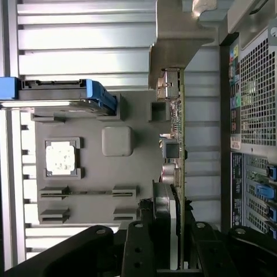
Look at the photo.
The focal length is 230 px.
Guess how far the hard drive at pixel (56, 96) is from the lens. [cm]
21.3 centimeters
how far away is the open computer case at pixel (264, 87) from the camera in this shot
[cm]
23.2 centimeters
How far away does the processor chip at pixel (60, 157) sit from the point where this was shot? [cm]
35.0 centimeters
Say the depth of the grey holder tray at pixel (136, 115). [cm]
35.9 centimeters
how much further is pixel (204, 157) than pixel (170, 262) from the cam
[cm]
24.2 centimeters
